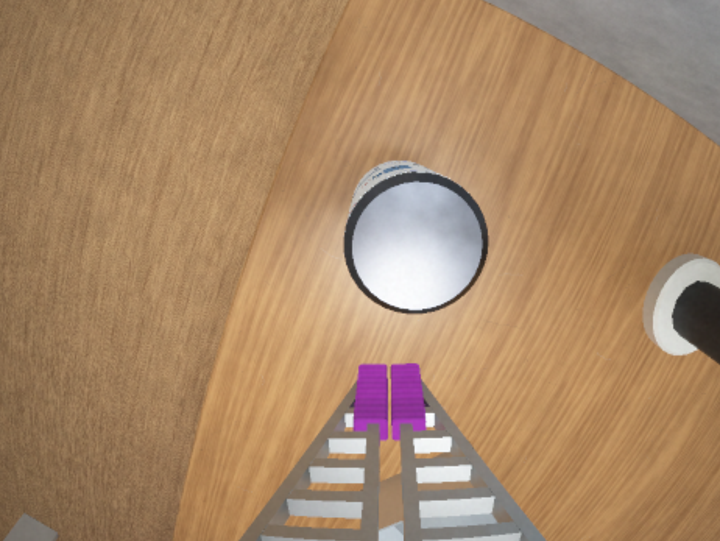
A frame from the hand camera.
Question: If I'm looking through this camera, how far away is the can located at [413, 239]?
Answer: approximately 20 cm

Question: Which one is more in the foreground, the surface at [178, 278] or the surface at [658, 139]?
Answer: the surface at [658, 139]

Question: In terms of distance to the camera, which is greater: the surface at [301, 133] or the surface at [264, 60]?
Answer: the surface at [264, 60]

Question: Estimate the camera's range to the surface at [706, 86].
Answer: approximately 38 cm

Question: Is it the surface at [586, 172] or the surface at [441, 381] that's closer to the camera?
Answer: the surface at [586, 172]

